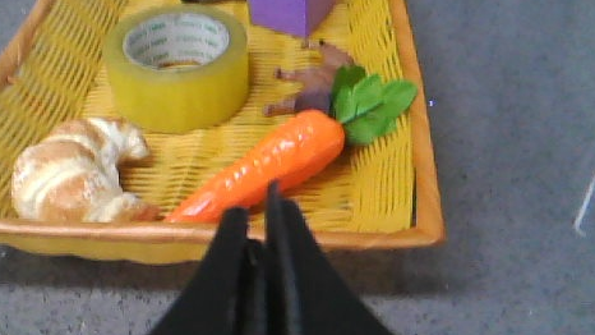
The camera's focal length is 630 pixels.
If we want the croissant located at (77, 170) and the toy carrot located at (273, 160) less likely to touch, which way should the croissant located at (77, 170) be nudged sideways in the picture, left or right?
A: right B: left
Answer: B: left
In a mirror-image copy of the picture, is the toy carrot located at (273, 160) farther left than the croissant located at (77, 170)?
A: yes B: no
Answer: A: yes
